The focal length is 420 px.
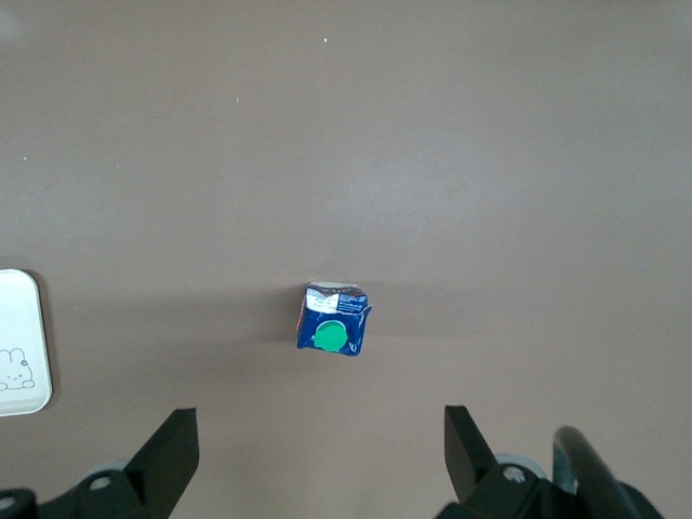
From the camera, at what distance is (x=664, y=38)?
62.0cm

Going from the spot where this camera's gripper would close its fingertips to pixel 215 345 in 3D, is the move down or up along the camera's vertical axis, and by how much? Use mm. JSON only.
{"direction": "down", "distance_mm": 68}

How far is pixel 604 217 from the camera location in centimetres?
63.7

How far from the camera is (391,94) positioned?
618mm

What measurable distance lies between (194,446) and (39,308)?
2.044 feet

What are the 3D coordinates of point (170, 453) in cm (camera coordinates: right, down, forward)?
(-5.4, 5.8, 12.5)

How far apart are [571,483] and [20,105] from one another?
30.94 inches

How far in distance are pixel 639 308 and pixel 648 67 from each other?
36.6 cm

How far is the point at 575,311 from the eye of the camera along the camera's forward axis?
646 millimetres

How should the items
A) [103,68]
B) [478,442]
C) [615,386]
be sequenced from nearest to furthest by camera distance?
[478,442]
[103,68]
[615,386]

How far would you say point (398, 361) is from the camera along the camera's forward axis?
645 millimetres

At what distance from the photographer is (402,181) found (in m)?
0.627

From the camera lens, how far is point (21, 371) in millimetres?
620

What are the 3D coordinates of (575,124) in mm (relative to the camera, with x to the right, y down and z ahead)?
(343, -206, 627)

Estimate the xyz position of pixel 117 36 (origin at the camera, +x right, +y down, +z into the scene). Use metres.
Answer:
(-0.337, -0.328, 0.603)

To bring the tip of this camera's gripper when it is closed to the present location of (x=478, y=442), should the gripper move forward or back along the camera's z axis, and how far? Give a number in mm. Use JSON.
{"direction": "back", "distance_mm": 44}

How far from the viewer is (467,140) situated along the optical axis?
2.051 ft

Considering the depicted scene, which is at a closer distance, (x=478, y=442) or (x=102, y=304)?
(x=478, y=442)

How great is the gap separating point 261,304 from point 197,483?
0.990 feet

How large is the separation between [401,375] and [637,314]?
1.252 feet

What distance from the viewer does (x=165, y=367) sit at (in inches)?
25.02

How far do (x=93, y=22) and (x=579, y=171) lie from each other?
0.751 m

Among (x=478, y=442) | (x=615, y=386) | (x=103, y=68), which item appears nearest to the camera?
(x=478, y=442)

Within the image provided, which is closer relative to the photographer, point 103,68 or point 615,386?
point 103,68

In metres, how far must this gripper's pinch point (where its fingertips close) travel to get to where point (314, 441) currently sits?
0.536

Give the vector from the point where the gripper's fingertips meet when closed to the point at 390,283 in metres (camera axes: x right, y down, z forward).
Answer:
(0.075, -0.025, 0.473)

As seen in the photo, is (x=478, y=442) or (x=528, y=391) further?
(x=528, y=391)
